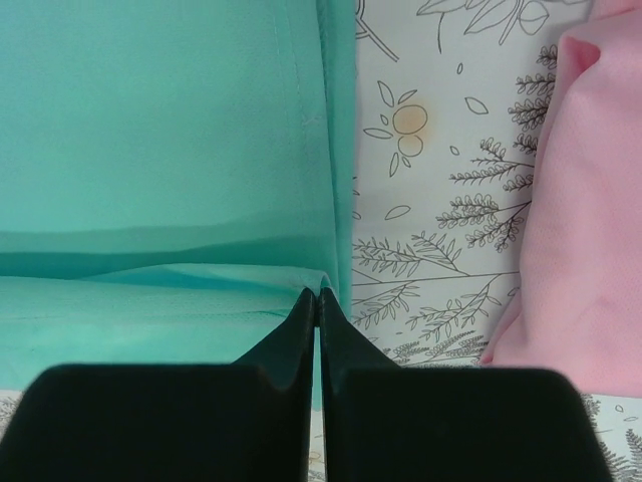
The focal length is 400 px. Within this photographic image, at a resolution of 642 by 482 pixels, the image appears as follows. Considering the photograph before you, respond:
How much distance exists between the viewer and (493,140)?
0.490 ft

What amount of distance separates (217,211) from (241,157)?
2.7 centimetres

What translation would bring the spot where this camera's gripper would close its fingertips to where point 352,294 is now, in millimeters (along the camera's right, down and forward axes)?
(17, 5, 44)

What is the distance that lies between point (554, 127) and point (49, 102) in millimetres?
184

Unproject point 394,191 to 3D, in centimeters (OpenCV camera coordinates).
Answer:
(3.0, -2.2, 16.3)

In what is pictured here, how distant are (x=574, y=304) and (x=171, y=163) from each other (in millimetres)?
174

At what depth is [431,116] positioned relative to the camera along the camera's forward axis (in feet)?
0.482

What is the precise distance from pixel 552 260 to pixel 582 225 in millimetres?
16

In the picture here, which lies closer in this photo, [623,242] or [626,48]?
[626,48]

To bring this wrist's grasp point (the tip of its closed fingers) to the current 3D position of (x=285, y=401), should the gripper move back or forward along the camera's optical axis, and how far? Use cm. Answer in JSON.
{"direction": "back", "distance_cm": 10.5}

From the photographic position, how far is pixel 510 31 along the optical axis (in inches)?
5.13

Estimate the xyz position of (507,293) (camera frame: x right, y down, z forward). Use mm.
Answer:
(88, 23, 185)

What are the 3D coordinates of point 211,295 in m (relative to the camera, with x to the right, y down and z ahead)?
(-0.053, 0.024, 0.188)

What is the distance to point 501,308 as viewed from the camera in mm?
190

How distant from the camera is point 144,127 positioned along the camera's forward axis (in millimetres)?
155

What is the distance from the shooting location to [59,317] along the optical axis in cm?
20.3

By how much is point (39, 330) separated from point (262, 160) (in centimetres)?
15.8

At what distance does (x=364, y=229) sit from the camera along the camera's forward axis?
0.174 metres

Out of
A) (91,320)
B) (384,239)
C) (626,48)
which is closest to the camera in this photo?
(626,48)

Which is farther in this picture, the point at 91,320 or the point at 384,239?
the point at 91,320

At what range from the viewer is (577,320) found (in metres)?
0.163

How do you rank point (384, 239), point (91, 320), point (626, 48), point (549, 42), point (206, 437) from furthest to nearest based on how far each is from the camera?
1. point (91, 320)
2. point (384, 239)
3. point (549, 42)
4. point (626, 48)
5. point (206, 437)

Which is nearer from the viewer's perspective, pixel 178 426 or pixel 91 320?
pixel 178 426

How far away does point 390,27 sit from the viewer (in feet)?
0.436

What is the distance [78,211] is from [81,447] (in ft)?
0.571

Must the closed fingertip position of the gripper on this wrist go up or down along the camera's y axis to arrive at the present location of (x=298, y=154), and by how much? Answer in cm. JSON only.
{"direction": "up", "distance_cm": 5.5}

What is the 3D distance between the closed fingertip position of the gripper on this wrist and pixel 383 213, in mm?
48
